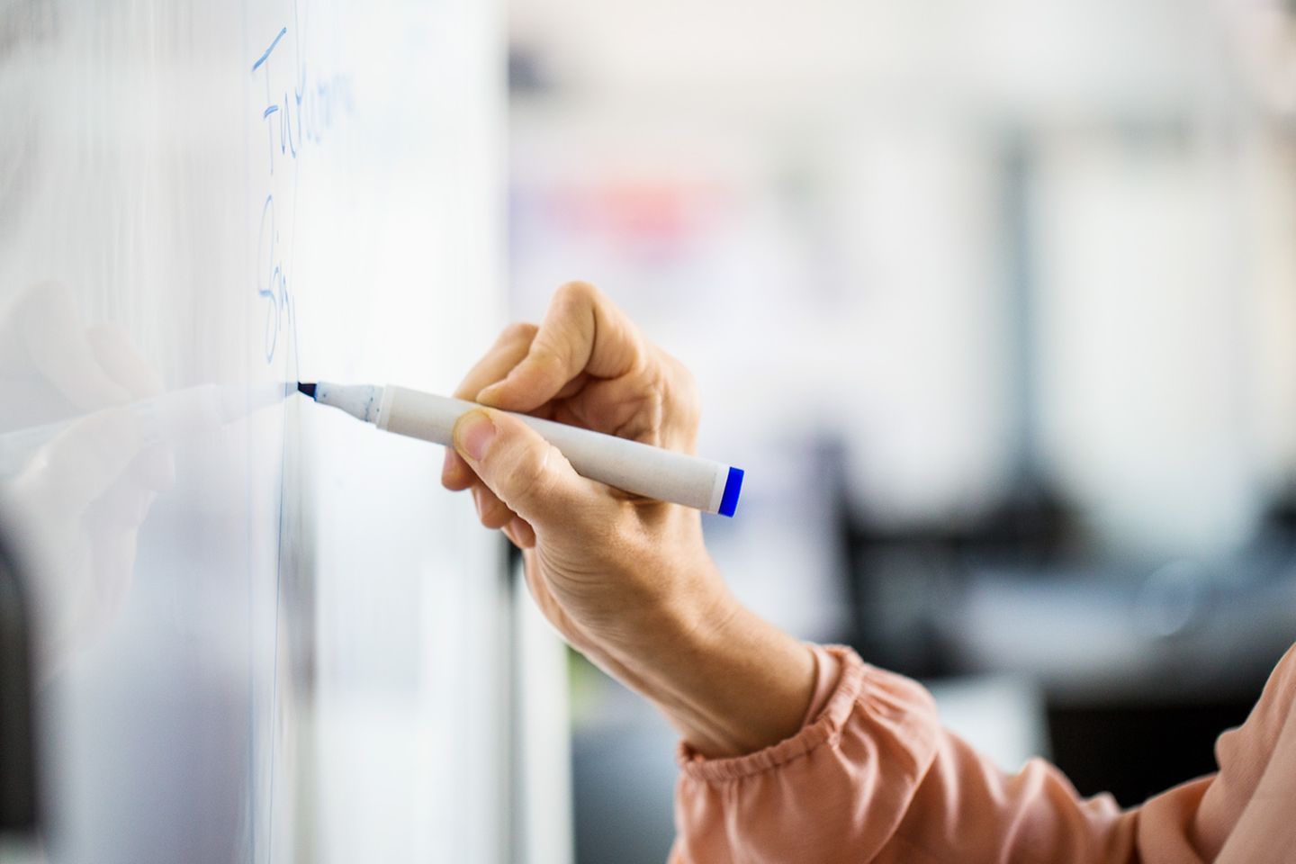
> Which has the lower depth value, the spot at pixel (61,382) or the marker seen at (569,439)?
The spot at pixel (61,382)
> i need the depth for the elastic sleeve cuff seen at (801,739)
About 458 mm
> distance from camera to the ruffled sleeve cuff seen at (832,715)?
About 461 mm
